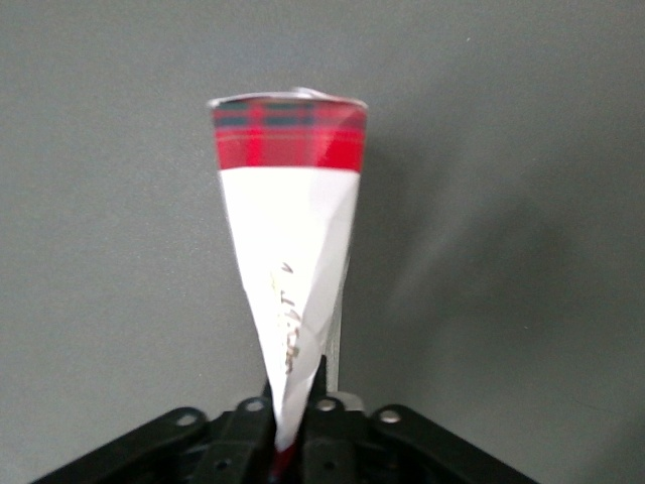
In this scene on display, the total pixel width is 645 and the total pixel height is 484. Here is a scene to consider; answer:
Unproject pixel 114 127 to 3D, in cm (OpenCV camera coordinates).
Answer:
(-11.1, -6.3, 20.4)

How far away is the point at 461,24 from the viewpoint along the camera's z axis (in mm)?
190

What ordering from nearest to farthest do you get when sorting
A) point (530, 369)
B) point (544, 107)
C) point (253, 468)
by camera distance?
point (253, 468)
point (544, 107)
point (530, 369)

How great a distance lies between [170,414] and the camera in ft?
0.36

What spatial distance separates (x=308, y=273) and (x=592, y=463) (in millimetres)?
224

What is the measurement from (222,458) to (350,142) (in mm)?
90

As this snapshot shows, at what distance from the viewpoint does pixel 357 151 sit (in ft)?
0.40

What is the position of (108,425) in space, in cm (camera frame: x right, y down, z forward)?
(-12.9, 10.6, 23.1)

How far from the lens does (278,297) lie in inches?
4.49

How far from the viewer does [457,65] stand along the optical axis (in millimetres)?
193

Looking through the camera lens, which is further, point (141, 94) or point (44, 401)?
point (44, 401)

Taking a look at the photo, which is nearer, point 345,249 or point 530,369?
point 345,249

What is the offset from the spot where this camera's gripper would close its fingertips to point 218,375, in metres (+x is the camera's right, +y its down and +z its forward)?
(-0.049, 0.021, 0.060)

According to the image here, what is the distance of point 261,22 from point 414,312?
0.17 m

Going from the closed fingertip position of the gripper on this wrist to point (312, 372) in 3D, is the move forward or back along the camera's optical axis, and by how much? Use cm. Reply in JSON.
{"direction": "back", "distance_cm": 4.3}

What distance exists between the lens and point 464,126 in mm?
197

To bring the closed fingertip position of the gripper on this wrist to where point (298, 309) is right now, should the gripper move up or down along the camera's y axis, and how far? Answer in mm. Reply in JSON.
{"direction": "up", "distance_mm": 34}

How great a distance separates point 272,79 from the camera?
0.20 meters

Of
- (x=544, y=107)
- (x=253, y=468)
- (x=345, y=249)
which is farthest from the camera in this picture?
(x=544, y=107)

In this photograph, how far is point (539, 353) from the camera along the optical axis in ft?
0.70

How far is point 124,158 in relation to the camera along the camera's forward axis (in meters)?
0.21

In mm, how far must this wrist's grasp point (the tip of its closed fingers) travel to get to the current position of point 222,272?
77

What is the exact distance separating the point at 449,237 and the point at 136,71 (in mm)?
184

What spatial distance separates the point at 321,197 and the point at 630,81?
18.2 cm

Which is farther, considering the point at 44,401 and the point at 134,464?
the point at 44,401

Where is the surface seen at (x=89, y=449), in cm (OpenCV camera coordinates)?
(-14.2, 12.1, 23.3)

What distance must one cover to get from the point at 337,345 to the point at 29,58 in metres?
0.22
